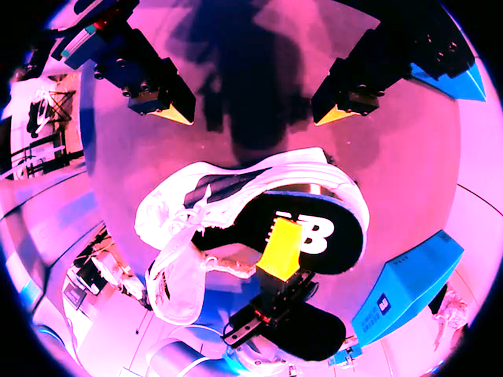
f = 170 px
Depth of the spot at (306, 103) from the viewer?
18.3 cm
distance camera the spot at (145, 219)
17.0 cm
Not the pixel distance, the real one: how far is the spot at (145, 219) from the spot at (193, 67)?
20.6 cm
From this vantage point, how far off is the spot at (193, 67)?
17.1 cm
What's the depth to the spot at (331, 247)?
9.0 cm
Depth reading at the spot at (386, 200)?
22.0 cm
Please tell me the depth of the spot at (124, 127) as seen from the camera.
19.7 cm
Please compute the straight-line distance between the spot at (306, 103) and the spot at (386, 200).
21.3 cm
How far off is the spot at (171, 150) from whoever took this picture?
20.9 cm
